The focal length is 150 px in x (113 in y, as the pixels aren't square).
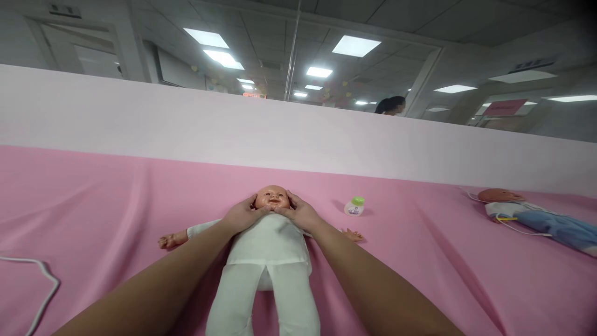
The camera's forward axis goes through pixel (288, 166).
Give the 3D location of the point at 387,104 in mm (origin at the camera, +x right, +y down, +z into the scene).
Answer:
(1041, -875, 1568)

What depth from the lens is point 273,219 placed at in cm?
38.2

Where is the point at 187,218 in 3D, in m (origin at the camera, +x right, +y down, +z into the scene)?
(-0.297, 0.199, 0.436)

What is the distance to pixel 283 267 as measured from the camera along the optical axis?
10.55 inches

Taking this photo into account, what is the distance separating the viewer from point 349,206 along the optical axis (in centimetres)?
52.3

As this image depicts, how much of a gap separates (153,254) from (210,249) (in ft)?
0.497

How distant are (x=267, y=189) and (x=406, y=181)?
0.933 metres

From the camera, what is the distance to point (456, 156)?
1.026m

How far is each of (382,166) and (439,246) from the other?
1.984 ft

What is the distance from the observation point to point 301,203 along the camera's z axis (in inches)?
16.50

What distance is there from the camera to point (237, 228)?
0.335m

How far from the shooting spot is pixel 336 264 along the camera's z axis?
0.298m

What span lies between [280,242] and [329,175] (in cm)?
55.3

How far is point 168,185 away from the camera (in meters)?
0.603

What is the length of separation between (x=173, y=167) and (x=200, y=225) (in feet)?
2.016

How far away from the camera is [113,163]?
79.9 cm

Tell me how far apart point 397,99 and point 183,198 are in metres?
2.083

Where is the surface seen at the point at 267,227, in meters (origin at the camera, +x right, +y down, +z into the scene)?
(-0.051, 0.190, 0.353)
